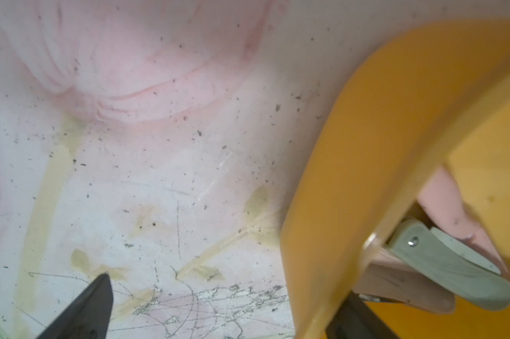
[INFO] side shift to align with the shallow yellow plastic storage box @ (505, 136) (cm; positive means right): 14.0
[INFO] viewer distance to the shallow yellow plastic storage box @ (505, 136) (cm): 12.5
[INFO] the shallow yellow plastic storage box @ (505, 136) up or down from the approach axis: up
